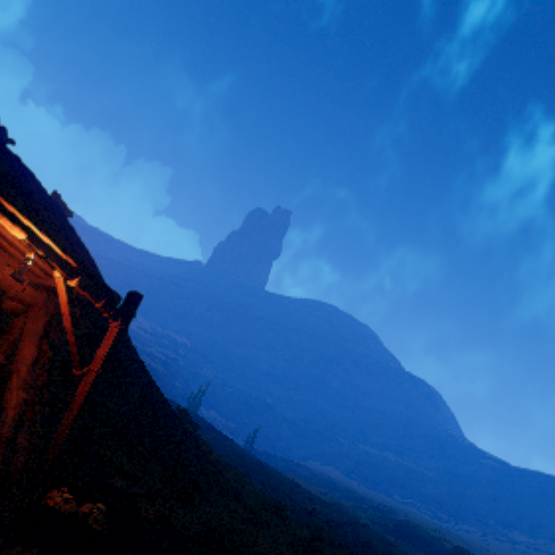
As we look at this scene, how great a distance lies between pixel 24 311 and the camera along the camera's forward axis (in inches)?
485

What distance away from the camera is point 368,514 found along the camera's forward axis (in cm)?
6072

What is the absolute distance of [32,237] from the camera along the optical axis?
376 inches

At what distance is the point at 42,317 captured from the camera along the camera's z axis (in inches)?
479

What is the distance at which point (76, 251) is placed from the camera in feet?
51.4

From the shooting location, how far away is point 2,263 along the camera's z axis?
37.9 ft

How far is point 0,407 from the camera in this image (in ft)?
35.9
